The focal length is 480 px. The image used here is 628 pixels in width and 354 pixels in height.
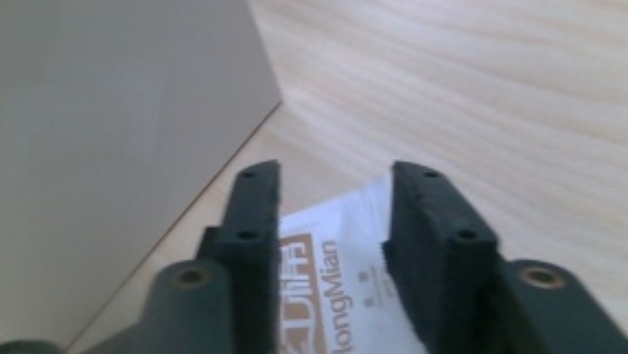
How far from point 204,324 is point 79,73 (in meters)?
0.081

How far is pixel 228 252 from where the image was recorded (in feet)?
0.242

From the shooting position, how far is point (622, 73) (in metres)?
0.169

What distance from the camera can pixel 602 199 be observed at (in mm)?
148

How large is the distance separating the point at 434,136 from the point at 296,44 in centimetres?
7.7

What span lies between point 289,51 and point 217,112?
6.1cm

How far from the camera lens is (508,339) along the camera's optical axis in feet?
0.221

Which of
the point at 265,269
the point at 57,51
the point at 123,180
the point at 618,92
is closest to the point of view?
the point at 265,269

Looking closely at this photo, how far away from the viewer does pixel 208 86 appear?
15.2 cm

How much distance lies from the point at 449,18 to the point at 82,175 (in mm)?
154

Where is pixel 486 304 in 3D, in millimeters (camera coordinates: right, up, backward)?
(27, -20, -76)

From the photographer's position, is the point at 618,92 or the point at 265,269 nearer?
the point at 265,269

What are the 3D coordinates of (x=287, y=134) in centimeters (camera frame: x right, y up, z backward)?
(-1.0, 1.7, -18.4)

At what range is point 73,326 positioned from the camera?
14.8cm

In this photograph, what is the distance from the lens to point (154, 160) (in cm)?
14.6

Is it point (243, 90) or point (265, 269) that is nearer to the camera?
point (265, 269)

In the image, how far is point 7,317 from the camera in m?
0.125
